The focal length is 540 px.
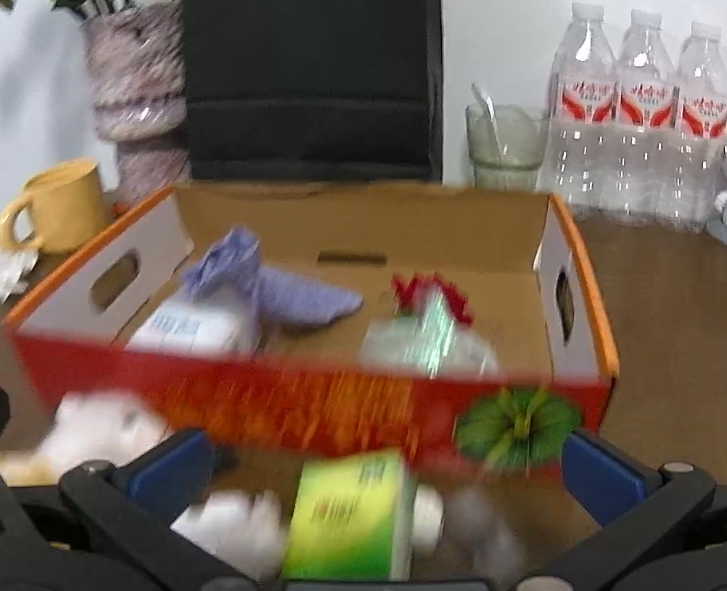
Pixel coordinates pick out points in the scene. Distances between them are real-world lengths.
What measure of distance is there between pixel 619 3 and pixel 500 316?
14.41 inches

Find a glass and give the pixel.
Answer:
(503,145)

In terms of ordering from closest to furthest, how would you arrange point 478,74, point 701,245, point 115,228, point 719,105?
point 115,228, point 719,105, point 701,245, point 478,74

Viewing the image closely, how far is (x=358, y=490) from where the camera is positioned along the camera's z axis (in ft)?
0.732

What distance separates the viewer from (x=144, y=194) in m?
0.589

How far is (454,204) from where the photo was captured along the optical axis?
0.418 metres

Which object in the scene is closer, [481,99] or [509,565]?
[509,565]

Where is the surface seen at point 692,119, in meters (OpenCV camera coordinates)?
(0.324, -0.177, 0.444)

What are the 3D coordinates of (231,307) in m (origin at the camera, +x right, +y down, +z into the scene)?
(-0.080, 0.007, 0.322)

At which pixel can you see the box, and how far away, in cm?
[315,399], 24.2 cm

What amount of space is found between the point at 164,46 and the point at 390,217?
12.76 inches

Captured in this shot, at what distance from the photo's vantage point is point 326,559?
7.73 inches

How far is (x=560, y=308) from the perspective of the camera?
337 mm

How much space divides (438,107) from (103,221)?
0.381 m

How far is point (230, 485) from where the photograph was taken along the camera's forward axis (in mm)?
260

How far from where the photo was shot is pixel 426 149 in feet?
1.561

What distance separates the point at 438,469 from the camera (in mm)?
257

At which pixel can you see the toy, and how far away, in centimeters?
(98, 427), 22.9 centimeters

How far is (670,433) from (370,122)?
0.361m

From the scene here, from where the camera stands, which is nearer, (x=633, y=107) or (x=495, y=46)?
(x=633, y=107)
